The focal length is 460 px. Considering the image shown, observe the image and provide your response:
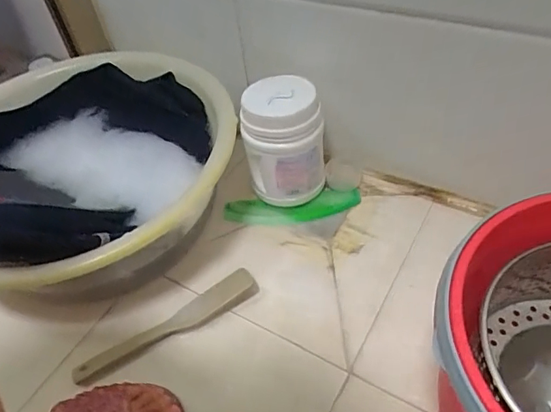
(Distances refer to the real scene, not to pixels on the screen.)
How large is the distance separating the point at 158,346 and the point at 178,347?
2.3cm

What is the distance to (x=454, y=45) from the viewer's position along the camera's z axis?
48.6cm

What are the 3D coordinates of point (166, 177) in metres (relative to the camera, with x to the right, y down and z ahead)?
(-0.150, -0.039, 0.637)

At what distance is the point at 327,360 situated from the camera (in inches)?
20.43

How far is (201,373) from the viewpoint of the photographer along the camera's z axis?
53.3cm

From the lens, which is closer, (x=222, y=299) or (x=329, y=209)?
(x=222, y=299)

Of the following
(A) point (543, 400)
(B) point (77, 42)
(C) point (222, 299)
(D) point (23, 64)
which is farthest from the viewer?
(D) point (23, 64)

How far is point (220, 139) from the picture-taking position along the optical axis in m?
0.64

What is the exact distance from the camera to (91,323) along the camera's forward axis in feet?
1.91

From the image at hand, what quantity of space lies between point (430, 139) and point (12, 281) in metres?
0.58

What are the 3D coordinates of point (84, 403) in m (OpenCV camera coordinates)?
(-0.196, 0.203, 0.474)

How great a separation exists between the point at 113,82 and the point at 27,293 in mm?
342

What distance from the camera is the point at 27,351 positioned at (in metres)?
0.55

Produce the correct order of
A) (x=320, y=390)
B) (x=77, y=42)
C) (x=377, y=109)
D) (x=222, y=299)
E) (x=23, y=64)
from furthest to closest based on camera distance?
(x=23, y=64)
(x=77, y=42)
(x=377, y=109)
(x=222, y=299)
(x=320, y=390)

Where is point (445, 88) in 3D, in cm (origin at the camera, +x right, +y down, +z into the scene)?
(21.5, -14.9, 58.6)

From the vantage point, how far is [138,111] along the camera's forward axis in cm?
70.5

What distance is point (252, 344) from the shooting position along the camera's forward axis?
544 millimetres

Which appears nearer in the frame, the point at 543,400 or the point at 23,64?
the point at 543,400

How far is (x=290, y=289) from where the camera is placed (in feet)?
1.94

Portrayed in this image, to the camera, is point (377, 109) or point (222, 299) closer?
point (222, 299)

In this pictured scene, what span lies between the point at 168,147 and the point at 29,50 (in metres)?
0.48

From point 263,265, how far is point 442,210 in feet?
0.82

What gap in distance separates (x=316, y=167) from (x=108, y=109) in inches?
13.08
